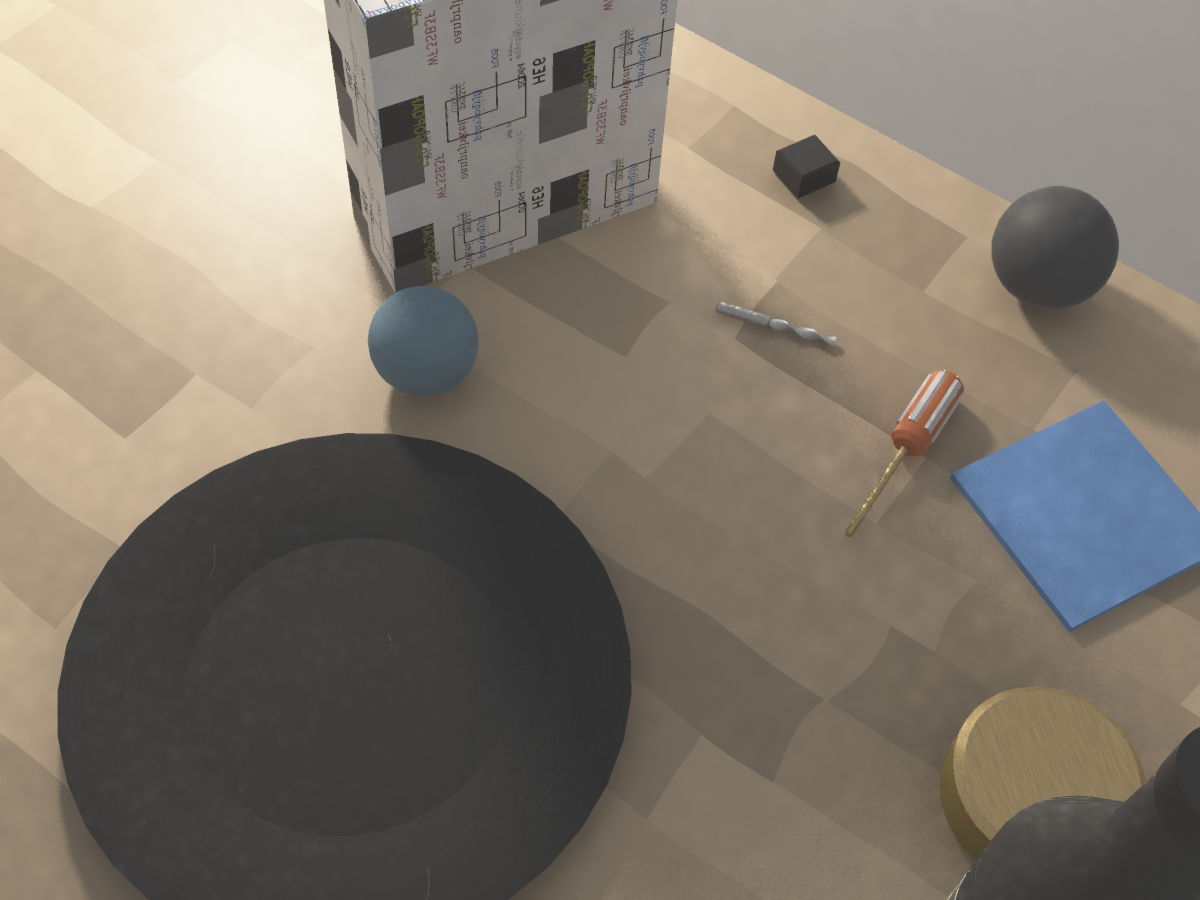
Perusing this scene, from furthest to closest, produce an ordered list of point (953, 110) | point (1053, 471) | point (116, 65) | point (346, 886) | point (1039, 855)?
1. point (953, 110)
2. point (116, 65)
3. point (1053, 471)
4. point (346, 886)
5. point (1039, 855)

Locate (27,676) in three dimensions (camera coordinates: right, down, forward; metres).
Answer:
(-0.266, 0.105, 0.726)

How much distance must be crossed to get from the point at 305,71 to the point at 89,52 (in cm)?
13.2

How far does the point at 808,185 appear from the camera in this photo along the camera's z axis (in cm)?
90.0

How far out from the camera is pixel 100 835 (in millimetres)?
672

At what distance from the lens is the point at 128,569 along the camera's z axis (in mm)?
743

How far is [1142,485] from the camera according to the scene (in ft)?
2.630

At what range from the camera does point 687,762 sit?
716 mm

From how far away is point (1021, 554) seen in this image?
0.777 m

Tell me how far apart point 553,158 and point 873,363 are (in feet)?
0.669

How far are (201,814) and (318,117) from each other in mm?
431

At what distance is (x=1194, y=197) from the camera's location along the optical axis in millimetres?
1135

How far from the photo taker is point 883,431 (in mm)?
820

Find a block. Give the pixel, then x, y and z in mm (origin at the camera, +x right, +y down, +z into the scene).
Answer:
[806, 166], at (118, -162, 894)

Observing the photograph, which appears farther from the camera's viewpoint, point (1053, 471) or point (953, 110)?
point (953, 110)

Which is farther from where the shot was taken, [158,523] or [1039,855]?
[158,523]

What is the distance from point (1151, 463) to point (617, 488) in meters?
0.277

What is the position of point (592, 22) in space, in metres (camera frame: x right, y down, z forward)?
(-0.004, -0.208, 0.759)
